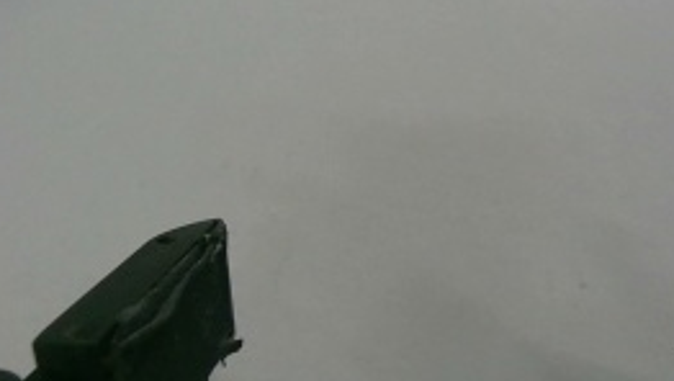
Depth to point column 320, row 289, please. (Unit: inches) The depth is 5.6 in.
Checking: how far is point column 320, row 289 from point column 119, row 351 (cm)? Just about 8.0 cm.
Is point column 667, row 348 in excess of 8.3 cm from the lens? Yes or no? Yes.
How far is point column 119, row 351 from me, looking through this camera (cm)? Point column 119, row 351 sits about 6.6 cm away.
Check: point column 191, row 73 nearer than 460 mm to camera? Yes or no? Yes.
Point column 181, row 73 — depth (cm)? Close to 20.2 cm.
